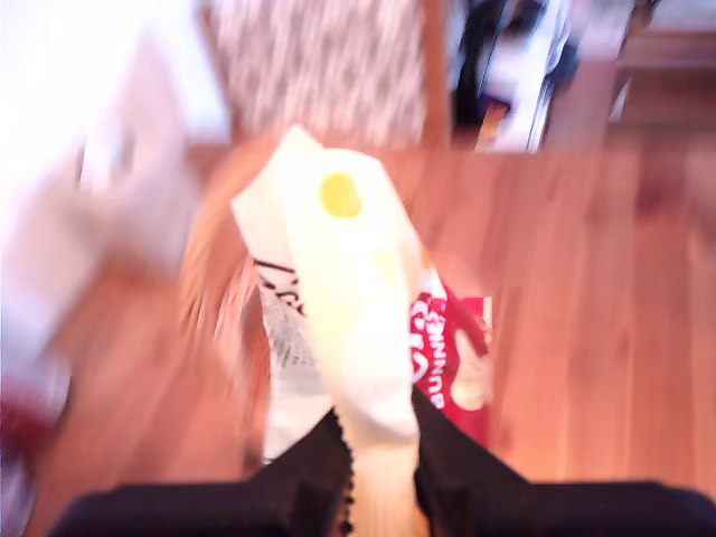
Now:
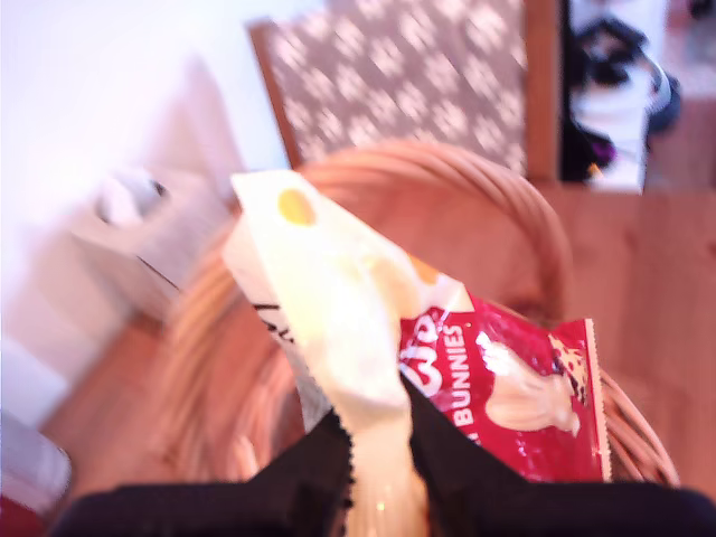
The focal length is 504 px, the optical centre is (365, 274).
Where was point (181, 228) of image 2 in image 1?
[152, 185]
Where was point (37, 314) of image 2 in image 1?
[32, 259]
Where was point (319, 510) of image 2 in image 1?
on the gripper
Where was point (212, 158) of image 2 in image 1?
[162, 124]
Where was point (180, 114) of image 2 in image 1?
[134, 87]
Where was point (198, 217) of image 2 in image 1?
[164, 176]
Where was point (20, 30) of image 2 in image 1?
out of view
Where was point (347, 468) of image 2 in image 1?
on the gripper
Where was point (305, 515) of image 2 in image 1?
on the gripper
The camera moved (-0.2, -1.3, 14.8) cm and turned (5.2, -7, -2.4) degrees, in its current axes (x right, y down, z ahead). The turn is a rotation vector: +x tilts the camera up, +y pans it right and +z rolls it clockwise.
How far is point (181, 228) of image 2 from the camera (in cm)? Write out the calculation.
Match in image 1: (152, 185)
Lens distortion: small
With the camera's turn undone = (152, 185) rotated by (-5.2, 7, 2.4) degrees = (226, 227)
Shift in x = 226 - 181 = 45 px
Pixels from centre = 226 - 365 = -139 px
Depth = (focal length * move right - pixels from centre * move ahead) / shift = (504 * (-0.2) - (-139) * 14.8) / 45 = (-100.8 - (-2057.2)) / 45 = 1956.4 / 45 = 43.5 cm
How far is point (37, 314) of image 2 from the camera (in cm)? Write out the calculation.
Match in image 1: (32, 259)
Lens distortion: small
With the camera's turn undone = (32, 259) rotated by (-5.2, 7, 2.4) degrees = (114, 293)
Shift in x = 114 - 37 = 77 px
Pixels from centre = 114 - 365 = -251 px
Depth = (focal length * move right - pixels from centre * move ahead) / shift = (504 * (-0.2) - (-251) * 14.8) / 77 = (-100.8 - (-3714.8)) / 77 = 3614 / 77 = 46.9 cm
